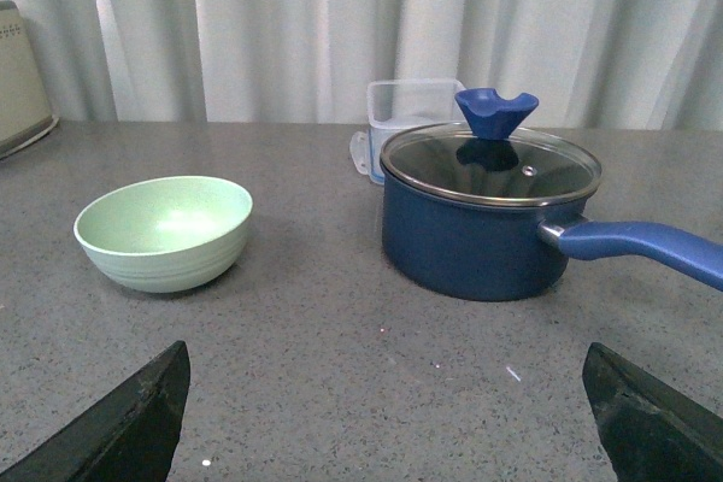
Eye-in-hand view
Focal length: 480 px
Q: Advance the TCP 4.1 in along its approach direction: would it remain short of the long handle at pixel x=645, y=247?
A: yes
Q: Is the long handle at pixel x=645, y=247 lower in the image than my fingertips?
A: no
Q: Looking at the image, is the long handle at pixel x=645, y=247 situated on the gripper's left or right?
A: right
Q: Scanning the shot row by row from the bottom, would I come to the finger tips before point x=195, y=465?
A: no
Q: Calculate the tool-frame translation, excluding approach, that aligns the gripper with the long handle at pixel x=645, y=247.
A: right 6.4 in, then down 2.5 in
